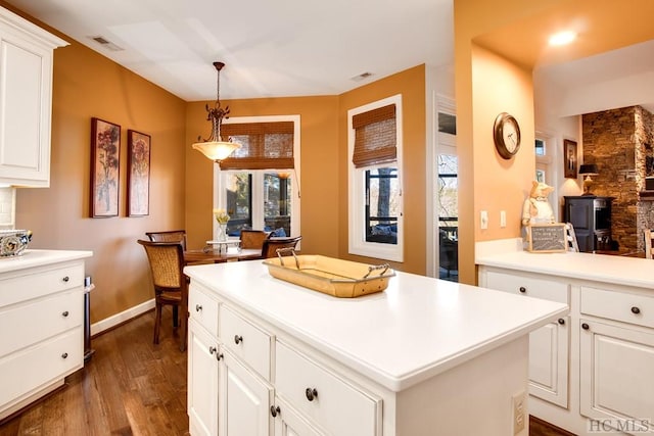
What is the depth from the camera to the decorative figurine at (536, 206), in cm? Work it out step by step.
Edges: (538, 181), (538, 222)
Physical span parallel to the image plane ~ 31.5 cm
Span in pixels = 222 - 181 = 41 px
Focal length ~ 340 px
Depth = focal length * physical span / span in pixels = 340 * 31.5 / 41 = 261.2 cm
